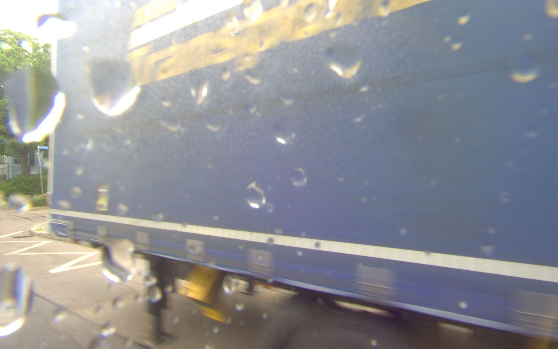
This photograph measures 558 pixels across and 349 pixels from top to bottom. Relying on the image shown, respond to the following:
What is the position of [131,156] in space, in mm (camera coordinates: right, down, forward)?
(-1159, -175, 2234)

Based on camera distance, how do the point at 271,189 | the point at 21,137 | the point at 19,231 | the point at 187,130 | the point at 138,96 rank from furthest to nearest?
the point at 21,137 → the point at 19,231 → the point at 138,96 → the point at 187,130 → the point at 271,189

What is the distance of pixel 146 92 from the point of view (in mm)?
2163

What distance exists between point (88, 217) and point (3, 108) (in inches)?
957

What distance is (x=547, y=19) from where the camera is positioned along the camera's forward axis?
1.01 m

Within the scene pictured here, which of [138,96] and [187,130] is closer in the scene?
[187,130]

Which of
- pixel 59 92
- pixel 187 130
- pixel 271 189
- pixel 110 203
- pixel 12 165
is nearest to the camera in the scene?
pixel 271 189

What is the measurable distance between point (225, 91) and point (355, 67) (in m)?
0.74

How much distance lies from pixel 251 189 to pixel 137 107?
1251 mm

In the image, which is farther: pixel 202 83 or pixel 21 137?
pixel 21 137

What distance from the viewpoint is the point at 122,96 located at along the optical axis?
92.0 inches

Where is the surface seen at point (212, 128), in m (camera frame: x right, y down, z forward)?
(-0.38, -0.28, 1.62)

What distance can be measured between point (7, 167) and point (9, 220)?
2968 centimetres

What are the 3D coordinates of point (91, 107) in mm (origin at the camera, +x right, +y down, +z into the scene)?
(-1673, -618, 2545)

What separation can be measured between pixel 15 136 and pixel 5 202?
4303mm

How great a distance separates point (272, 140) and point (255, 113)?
0.63 feet

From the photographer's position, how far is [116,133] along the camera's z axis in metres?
2.37

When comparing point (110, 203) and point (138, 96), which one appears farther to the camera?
point (110, 203)

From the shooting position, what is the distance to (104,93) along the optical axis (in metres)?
2.43

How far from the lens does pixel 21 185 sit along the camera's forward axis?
2163 cm

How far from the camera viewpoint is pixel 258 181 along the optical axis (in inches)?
64.6

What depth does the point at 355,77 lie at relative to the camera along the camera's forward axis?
116 centimetres

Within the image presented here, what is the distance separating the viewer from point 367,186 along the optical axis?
1267mm
